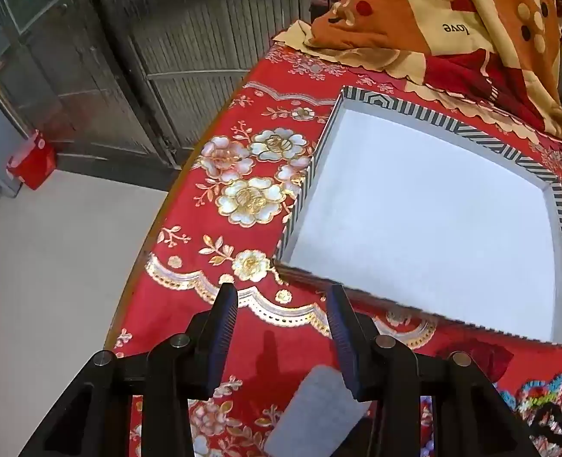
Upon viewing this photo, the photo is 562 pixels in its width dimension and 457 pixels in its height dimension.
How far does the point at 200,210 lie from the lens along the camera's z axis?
0.245 meters

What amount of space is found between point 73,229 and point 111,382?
5.503ft

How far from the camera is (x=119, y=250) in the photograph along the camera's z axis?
1.163m

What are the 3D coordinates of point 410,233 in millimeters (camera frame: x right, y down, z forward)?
(119, 5, 224)

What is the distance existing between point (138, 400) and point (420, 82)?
0.533m

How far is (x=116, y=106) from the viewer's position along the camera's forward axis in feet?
3.017

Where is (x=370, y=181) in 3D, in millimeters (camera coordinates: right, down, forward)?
(89, -47, 252)

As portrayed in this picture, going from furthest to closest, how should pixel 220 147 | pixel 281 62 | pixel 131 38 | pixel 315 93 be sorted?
1. pixel 131 38
2. pixel 281 62
3. pixel 315 93
4. pixel 220 147

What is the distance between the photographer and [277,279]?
0.716 feet

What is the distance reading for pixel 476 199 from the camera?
0.235 meters

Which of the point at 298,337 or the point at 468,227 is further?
the point at 468,227

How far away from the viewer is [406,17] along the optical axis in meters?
0.315

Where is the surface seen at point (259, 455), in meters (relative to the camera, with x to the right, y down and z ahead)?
(-0.017, 0.179, 0.152)

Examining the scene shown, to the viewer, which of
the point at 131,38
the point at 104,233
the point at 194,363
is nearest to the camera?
the point at 194,363

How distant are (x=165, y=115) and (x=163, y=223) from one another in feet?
3.372

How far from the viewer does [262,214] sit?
24.6 cm

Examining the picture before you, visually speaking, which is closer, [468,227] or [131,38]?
[468,227]

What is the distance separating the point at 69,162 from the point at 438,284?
7.450 ft

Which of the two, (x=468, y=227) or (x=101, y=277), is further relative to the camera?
(x=101, y=277)

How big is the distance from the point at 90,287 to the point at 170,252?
4.097 ft

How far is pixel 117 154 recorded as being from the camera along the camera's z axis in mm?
1345

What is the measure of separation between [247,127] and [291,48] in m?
0.222

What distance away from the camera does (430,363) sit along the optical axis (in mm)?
68
